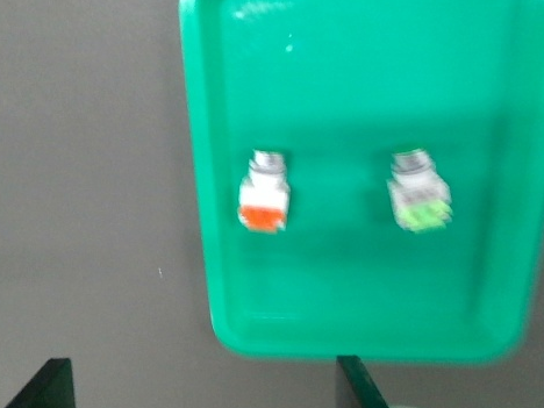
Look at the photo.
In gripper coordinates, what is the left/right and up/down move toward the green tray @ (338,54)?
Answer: Right: 8.7 cm and up: 16.8 cm
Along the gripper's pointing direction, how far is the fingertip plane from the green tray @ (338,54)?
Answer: 18.5 cm
